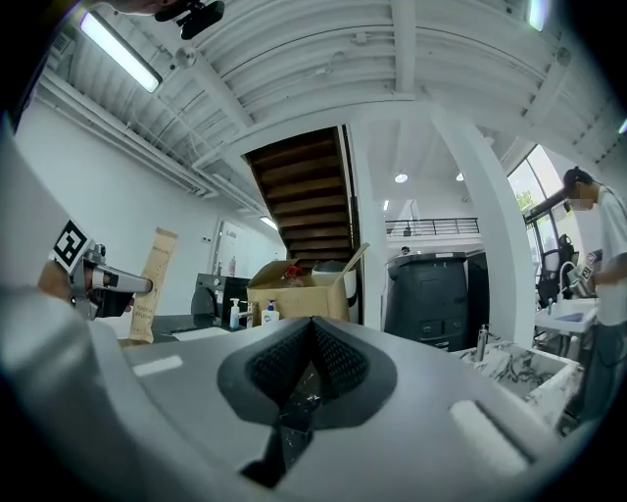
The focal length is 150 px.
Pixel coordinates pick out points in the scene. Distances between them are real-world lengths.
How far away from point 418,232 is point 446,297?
5.742m

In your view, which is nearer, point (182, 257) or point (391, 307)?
point (391, 307)

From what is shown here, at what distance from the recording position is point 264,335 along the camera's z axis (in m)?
0.078

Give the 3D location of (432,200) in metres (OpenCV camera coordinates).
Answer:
(4.784, -1.872, 4.921)

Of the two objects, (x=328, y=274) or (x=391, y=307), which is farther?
(x=328, y=274)

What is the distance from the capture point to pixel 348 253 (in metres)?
2.651

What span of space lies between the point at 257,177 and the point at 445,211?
22.279 feet

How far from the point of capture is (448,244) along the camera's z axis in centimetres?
445.7

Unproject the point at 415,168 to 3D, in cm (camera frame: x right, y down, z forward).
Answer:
(297.8, -230.7, 354.6)

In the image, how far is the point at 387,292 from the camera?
1082mm

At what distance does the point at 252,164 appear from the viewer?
1.805 metres

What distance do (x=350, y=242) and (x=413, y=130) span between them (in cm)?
290.3

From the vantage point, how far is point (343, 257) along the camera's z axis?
8.762 feet

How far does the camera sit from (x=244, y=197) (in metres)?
2.544

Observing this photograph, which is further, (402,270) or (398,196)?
(398,196)

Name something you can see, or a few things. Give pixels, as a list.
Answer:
- person [606,256]
- packet [155,262]

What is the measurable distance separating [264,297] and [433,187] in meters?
6.118

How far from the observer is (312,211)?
7.422 ft
